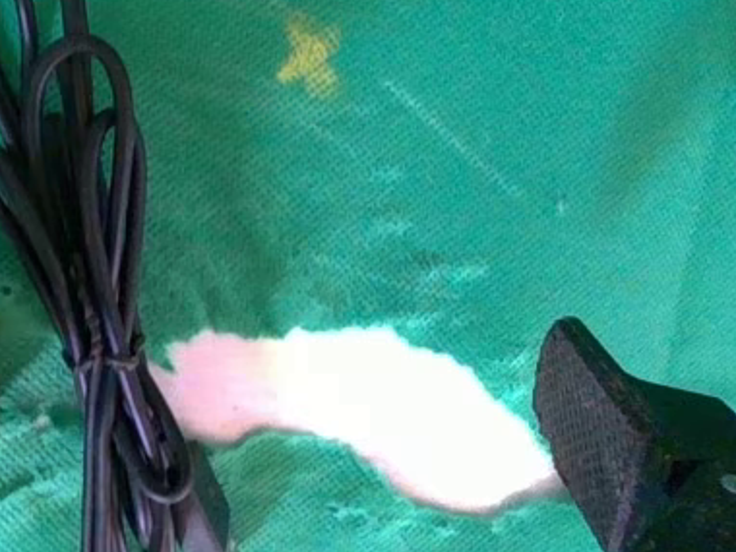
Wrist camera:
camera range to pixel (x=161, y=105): 6.1 inches
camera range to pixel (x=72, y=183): 5.4 inches
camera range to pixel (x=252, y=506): 6.9 inches
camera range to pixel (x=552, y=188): 7.5 inches
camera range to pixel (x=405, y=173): 6.9 inches
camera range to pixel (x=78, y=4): 5.4 inches
